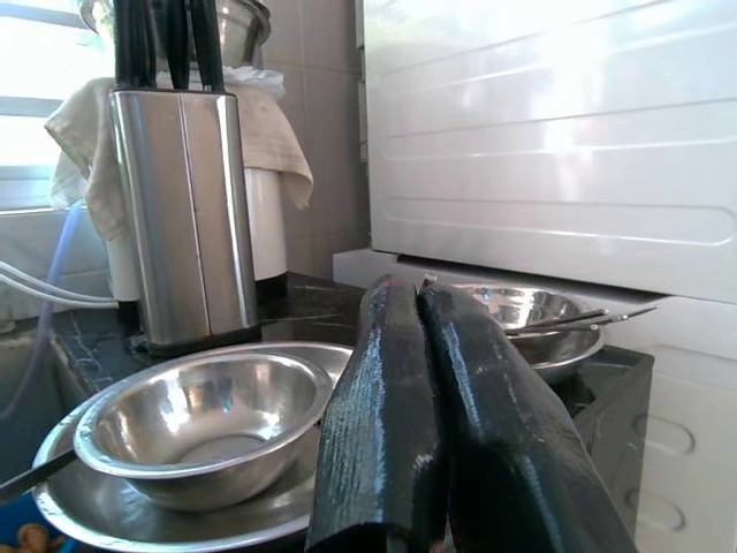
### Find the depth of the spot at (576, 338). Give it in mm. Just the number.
341

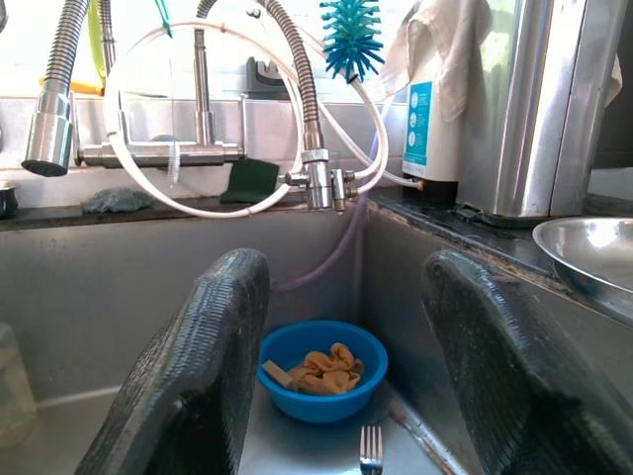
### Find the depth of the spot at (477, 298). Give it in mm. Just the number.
74

